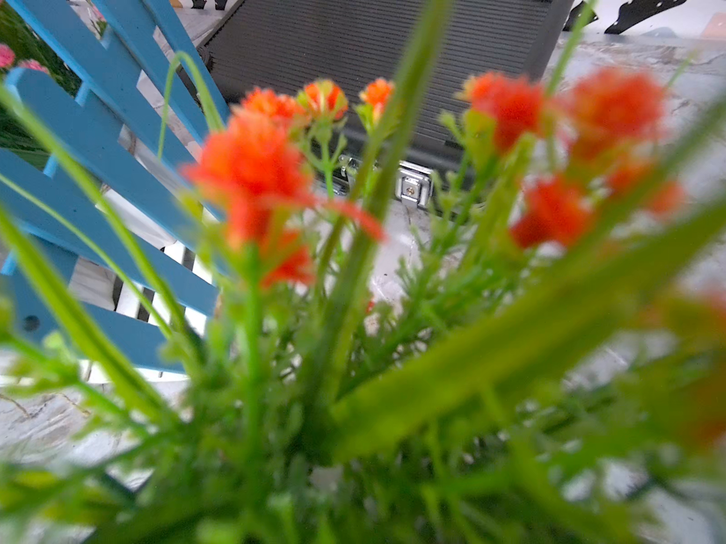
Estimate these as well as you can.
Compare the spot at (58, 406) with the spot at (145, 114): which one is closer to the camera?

The spot at (145, 114).

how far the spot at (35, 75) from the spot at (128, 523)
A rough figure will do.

15 cm.

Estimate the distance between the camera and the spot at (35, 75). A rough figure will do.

11 cm.

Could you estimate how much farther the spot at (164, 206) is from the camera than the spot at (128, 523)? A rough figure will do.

13 cm.

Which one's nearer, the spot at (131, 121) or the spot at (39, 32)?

The spot at (39, 32).

